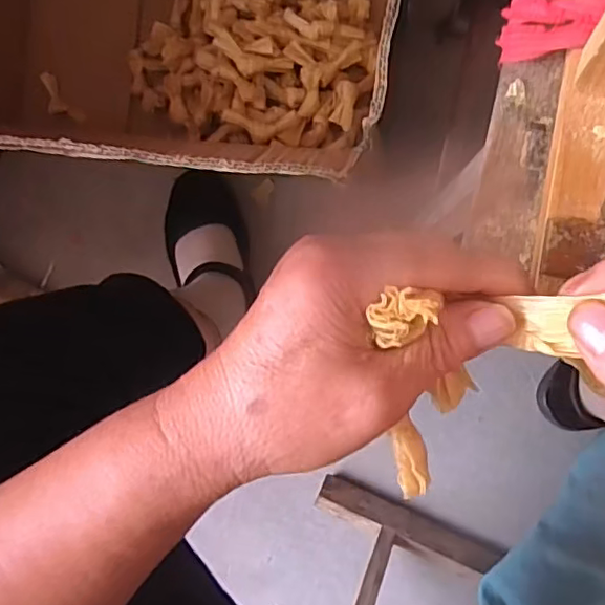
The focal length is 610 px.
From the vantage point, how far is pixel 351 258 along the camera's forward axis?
19.8 cm

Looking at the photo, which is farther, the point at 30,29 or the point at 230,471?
the point at 30,29

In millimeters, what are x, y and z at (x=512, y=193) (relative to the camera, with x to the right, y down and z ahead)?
(114, -59, 313)

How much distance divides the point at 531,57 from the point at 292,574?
1.989ft

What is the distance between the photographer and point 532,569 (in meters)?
0.566

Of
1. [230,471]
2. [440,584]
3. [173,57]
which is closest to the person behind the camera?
[230,471]

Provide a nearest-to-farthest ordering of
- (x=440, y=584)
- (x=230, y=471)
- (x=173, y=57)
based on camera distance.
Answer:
(x=230, y=471) → (x=173, y=57) → (x=440, y=584)

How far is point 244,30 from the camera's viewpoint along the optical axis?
1.982 feet

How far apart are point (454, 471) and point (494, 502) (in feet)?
0.175

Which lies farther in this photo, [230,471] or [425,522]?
[425,522]

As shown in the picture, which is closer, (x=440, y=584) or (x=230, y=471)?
(x=230, y=471)

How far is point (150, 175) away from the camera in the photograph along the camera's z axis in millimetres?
700

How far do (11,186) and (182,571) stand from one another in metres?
0.535

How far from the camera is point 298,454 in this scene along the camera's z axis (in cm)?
20.5

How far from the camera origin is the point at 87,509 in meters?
0.220

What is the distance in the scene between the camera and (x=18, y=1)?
673 millimetres

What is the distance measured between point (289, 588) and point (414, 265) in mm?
611

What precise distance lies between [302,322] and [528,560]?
49.0 cm

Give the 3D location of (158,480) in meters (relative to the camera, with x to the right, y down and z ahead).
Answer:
(-0.045, 0.058, 0.211)

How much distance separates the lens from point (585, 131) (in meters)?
0.283

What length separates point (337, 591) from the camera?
2.314ft

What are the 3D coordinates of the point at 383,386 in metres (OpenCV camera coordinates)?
(0.027, 0.026, 0.195)

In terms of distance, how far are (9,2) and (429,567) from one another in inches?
30.30
